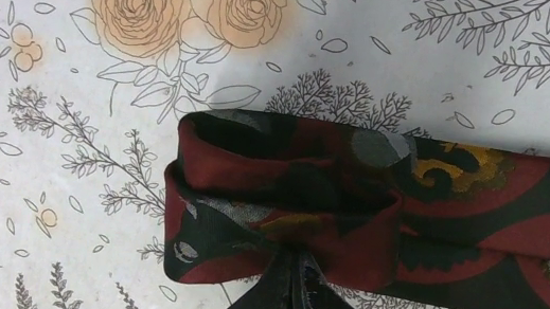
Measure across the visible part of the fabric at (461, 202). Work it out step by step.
Actual size: about 5.3 cm
Opposite edges: (447, 306), (470, 146)
Size in the image = sqrt((470 - 447)^2 + (306 - 146)^2) = 162 px
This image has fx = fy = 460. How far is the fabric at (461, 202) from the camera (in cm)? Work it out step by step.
Depth = focal length * actual size / size in the image = 460 * 5.3 / 162 = 15.0 cm
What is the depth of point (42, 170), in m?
0.183
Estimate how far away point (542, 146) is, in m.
0.146
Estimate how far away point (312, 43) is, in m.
0.155
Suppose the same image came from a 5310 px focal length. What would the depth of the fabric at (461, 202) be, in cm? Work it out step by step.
Depth = focal length * actual size / size in the image = 5310 * 5.3 / 162 = 173.7 cm
